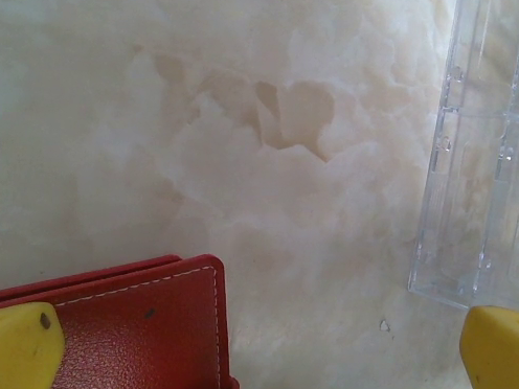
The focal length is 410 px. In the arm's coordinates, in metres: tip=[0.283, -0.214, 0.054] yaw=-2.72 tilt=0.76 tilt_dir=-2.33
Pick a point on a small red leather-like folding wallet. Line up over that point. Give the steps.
Small red leather-like folding wallet: at (143, 324)
Going straight down, the gripper lands at: (191, 282)
Gap right in the picture ≈ -0.015 m
Gap up in the picture ≈ -0.007 m
Picture right, in the arm's axes = (cos(yaw), sin(yaw)) = (cos(-2.72), sin(-2.72)) = (-0.912, -0.409)
Picture up, in the arm's axes = (-sin(yaw), cos(yaw)) = (0.409, -0.912)
Move = gap right × picture right + gap up × picture up = -0.015 × (-0.912, -0.409) + (-0.007) × (0.409, -0.912) = (0.011, 0.013) m
New position = tip + move = (0.283, -0.214) + (0.011, 0.013) = (0.294, -0.201) m
Distance to move = √(0.011² + 0.013²) = 0.017 m
Already lined up (within 0.02 m)? 0.017 < 0.02, so yes
